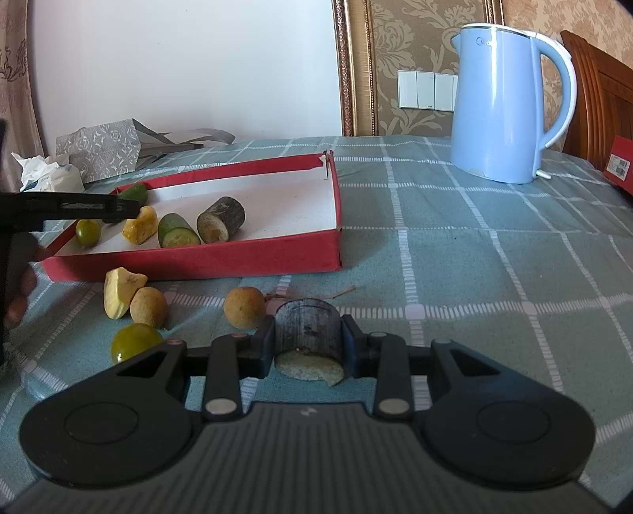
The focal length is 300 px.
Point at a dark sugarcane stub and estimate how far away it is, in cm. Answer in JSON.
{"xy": [308, 328], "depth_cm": 12.2}
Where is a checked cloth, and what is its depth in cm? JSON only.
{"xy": [474, 244], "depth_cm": 23.0}
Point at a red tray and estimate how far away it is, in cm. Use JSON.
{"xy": [237, 256], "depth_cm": 20.6}
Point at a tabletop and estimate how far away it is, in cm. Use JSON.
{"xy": [455, 252], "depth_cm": 22.4}
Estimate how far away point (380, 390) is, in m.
0.064
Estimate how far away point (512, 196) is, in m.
0.308
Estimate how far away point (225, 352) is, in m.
0.082
